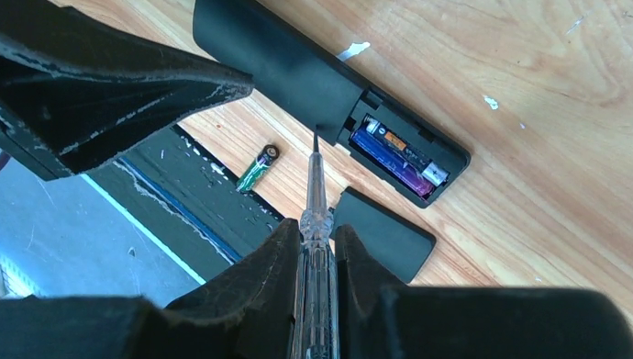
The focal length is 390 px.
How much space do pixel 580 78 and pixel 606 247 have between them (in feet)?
0.247

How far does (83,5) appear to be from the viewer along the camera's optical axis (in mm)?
256

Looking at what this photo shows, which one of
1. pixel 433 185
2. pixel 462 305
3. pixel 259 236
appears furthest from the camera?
pixel 259 236

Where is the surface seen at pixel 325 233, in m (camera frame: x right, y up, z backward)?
(0.003, -0.019, -0.139)

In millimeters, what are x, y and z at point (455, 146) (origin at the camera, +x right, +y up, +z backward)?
(61, 14, -169)

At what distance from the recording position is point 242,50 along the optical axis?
193 mm

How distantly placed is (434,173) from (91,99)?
0.135 meters

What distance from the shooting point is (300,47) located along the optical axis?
18.1 cm

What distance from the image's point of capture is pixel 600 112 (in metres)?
0.141

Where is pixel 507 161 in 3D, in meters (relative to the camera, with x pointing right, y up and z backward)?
(0.083, 0.008, -0.166)

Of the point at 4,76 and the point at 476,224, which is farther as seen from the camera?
the point at 476,224

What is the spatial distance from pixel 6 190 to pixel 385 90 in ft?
1.608

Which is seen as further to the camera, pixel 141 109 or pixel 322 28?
pixel 322 28

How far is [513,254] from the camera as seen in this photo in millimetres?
186

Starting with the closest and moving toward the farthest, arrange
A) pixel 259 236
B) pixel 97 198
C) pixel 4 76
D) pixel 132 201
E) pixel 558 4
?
pixel 4 76 → pixel 558 4 → pixel 259 236 → pixel 132 201 → pixel 97 198

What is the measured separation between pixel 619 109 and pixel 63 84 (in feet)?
0.618

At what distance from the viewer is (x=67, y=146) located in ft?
0.450

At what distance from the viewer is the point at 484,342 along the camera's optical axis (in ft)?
0.100

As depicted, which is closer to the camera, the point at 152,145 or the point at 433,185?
the point at 433,185

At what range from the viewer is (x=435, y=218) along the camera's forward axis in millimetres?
198

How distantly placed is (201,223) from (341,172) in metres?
0.140

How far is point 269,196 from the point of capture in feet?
0.829

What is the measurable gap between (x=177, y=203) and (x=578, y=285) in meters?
0.264
